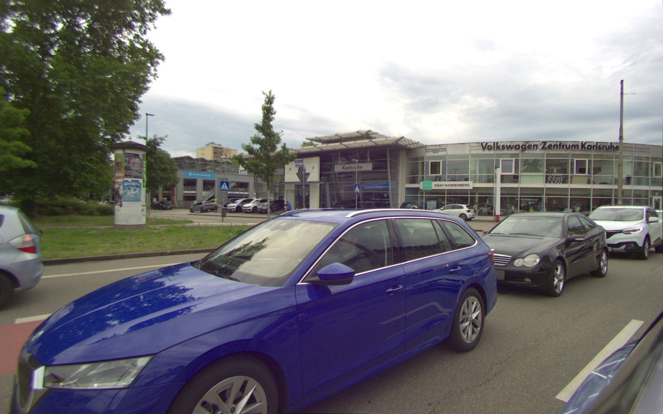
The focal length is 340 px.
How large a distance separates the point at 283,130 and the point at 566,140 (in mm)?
28248

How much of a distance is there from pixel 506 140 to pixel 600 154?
9.54 meters

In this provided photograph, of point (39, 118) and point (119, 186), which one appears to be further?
point (39, 118)

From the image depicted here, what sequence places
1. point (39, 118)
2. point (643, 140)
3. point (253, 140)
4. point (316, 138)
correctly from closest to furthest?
point (253, 140) < point (39, 118) < point (643, 140) < point (316, 138)

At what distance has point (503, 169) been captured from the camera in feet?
121

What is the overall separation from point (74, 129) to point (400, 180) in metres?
28.6

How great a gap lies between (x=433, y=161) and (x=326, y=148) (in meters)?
12.6

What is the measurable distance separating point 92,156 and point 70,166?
157cm

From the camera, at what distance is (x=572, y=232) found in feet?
22.6

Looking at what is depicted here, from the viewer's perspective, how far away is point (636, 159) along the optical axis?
3213 cm

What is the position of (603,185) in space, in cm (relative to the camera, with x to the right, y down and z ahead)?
(2557, -153, 3168)

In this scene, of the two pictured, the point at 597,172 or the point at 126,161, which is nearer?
the point at 126,161

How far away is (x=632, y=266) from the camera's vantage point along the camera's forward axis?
28.4 ft

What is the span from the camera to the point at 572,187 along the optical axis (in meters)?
31.5

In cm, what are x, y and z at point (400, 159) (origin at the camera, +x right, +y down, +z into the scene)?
(789, -451, 3697)

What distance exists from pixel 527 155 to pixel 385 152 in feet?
46.9

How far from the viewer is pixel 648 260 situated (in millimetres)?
9666

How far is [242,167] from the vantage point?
16.4m

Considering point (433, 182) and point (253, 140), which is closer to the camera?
point (253, 140)

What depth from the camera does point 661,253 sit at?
1114 cm

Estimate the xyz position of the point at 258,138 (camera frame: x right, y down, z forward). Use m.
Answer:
(-3.23, -2.94, 16.14)

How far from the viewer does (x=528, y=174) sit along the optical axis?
32.0m

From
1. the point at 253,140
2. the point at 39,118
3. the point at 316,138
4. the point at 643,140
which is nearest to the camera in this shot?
the point at 253,140
